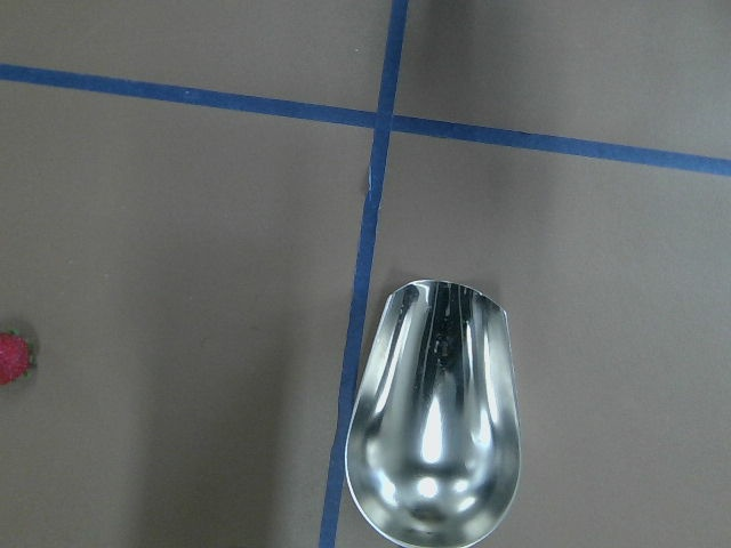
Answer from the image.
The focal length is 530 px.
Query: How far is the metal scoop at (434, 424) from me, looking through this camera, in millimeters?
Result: ~311 mm.
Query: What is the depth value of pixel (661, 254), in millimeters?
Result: ~334 mm.
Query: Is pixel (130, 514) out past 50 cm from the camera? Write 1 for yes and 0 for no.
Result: 0
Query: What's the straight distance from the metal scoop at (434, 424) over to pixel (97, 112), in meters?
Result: ~0.282 m.
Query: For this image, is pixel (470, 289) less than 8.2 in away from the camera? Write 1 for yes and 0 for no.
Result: 0
